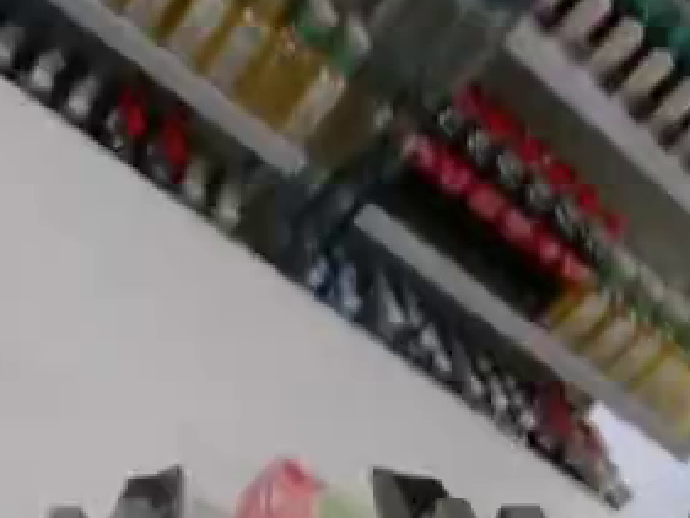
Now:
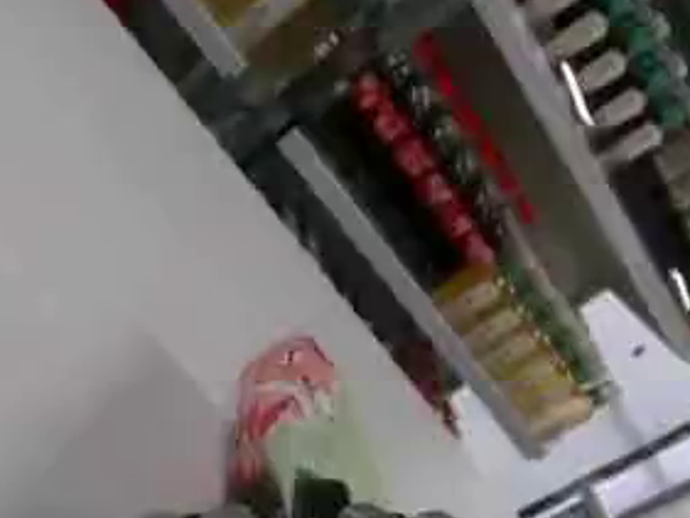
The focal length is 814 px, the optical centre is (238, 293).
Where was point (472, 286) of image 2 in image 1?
[578, 304]
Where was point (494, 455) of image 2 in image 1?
[647, 465]
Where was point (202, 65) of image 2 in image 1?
[264, 168]
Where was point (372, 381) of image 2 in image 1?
[475, 452]
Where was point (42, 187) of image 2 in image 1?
[153, 394]
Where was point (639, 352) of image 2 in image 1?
out of view
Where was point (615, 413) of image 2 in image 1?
out of view
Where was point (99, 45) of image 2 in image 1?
[171, 236]
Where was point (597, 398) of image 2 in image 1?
out of view
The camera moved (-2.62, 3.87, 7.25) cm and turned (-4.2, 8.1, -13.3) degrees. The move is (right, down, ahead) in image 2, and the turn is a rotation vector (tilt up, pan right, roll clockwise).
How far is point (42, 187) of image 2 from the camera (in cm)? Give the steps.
Same point in image 1: (153, 394)
Lens distortion: small
With the camera's turn undone = (153, 394) rotated by (4.2, -8.1, 13.3) degrees = (21, 300)
Shift in y = 300 - 187 = 113 px
Pixels from centre = 300 - 293 = 7 px
Depth = (focal length * move down - pixels from centre * move ahead) / shift = (814 * 3.87 - 7 * 7.25) / 113 = (3150.18 - 50.75) / 113 = 3099.43 / 113 = 27.4 cm
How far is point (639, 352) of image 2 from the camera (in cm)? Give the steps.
Same point in image 1: out of view, so can't triangulate
Depth ~ 220.5 cm
